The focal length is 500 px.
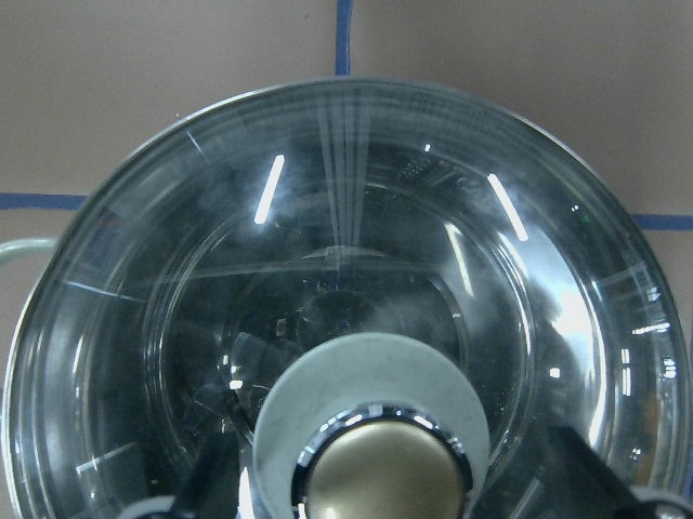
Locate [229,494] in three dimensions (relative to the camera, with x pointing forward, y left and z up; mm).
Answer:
(133, 32, -62)

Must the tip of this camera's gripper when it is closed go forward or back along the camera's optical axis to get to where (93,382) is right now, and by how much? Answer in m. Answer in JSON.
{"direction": "forward", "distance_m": 0.038}

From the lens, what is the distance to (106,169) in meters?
0.306

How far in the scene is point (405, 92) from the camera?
0.612ft

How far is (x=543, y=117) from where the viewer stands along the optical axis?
1.041 feet

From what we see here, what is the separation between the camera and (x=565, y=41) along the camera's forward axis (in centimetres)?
31.7

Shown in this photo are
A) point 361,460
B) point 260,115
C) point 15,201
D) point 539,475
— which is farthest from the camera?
point 15,201

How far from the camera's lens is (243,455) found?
242 mm

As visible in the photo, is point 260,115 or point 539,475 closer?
point 260,115

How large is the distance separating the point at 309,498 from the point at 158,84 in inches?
10.32

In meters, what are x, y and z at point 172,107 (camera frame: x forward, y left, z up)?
(0.307, 0.108, 0.094)

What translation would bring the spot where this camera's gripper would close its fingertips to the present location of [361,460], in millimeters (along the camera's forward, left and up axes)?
(-20, 9, 2)

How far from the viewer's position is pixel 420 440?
141mm

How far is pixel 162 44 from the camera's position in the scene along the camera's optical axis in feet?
1.004

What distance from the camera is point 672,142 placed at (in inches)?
12.67

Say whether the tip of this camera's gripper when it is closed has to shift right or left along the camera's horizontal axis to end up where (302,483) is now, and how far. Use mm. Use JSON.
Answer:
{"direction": "left", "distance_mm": 26}

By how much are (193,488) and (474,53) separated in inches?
11.55

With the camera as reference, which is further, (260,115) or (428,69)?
(428,69)

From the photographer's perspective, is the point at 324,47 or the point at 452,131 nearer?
the point at 452,131

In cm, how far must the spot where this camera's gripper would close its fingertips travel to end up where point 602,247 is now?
11.0

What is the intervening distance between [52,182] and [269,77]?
0.146 metres

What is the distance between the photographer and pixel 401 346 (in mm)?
162

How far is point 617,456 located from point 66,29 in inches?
14.47

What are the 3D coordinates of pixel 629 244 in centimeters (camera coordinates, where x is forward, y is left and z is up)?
(18.8, -10.5, 0.6)

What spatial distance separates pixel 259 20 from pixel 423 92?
171 millimetres

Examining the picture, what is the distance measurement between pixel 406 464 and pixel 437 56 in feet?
0.840

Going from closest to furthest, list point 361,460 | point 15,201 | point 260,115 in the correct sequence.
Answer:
point 361,460 < point 260,115 < point 15,201
